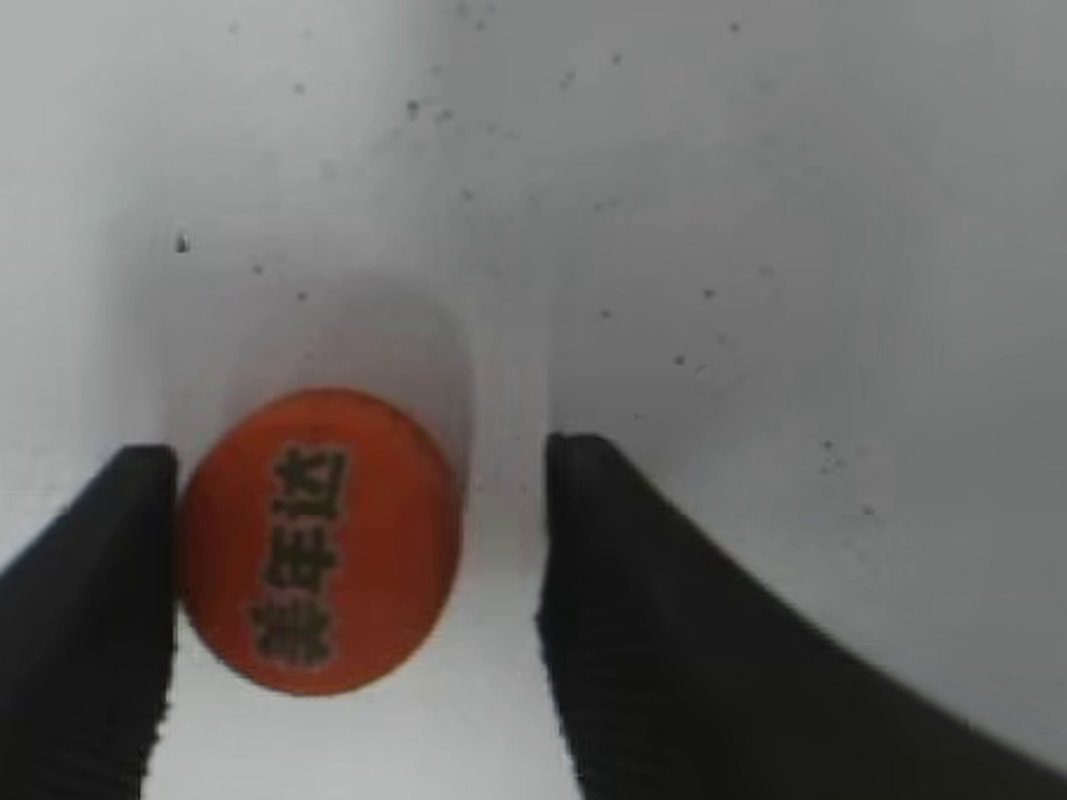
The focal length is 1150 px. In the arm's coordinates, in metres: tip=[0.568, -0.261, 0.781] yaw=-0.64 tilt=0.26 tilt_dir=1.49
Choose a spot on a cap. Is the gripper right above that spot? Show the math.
Cap: pixel (319, 536)
Where the gripper would land: (364, 526)
Gap right in the image: about -0.003 m
Gap up in the image: about 0.004 m
Image right, in the arm's axes = (cos(yaw), sin(yaw)) = (cos(-0.64), sin(-0.64)) = (0.802, -0.597)
Image up, in the arm's axes = (-sin(yaw), cos(yaw)) = (0.597, 0.802)
Move = gap right * image right + gap up * image up = -0.003 * (0.802, -0.597) + 0.004 * (0.597, 0.802) = (0.000, 0.005) m
Target = tip + move = (0.568, -0.261) + (0.000, 0.005) = (0.568, -0.256) m
Length of the move = sqrt(0.000^2 + 0.005^2) = 0.005 m
Lined up (within 0.02 m)? 0.005 < 0.02, so yes
